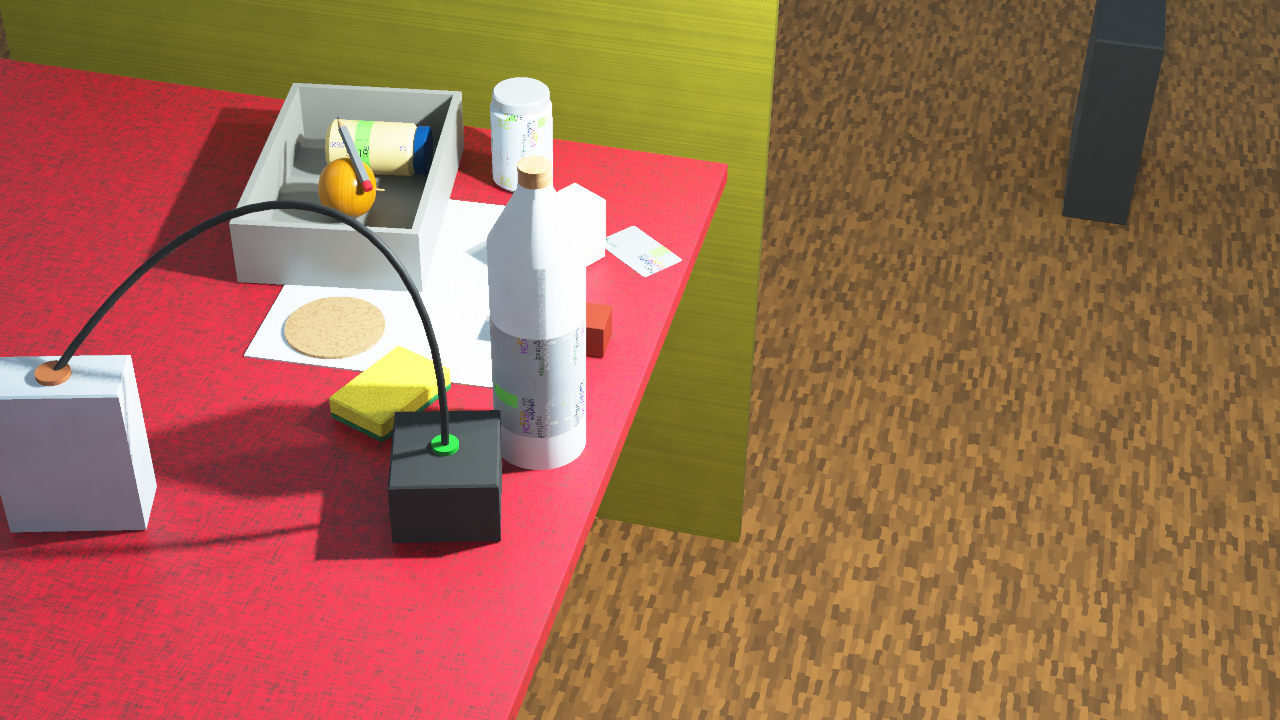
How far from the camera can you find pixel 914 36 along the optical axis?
13.676 ft

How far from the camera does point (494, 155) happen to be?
2063 mm

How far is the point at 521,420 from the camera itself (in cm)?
166.6

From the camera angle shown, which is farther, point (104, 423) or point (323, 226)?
point (323, 226)

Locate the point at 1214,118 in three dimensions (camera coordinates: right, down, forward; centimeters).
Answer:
(124.5, -52.4, 389.5)

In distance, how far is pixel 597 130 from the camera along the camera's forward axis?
2430mm

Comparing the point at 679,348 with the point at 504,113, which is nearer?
the point at 504,113

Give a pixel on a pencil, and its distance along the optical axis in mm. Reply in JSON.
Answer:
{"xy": [354, 156], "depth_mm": 1980}

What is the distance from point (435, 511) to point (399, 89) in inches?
27.23

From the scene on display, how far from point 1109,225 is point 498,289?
2.242 metres

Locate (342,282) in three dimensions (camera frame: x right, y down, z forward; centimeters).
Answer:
(-31.8, -8.3, 191.8)

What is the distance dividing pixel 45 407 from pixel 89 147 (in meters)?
0.693

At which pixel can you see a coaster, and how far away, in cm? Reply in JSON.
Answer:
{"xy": [335, 327], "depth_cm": 186.0}

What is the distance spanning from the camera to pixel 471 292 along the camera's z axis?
75.59 inches

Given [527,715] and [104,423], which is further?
[527,715]

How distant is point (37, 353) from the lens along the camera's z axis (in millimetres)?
1828

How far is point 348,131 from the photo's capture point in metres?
1.994

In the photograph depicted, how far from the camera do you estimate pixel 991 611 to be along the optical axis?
2718 millimetres

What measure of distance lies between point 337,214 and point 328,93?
65.1cm
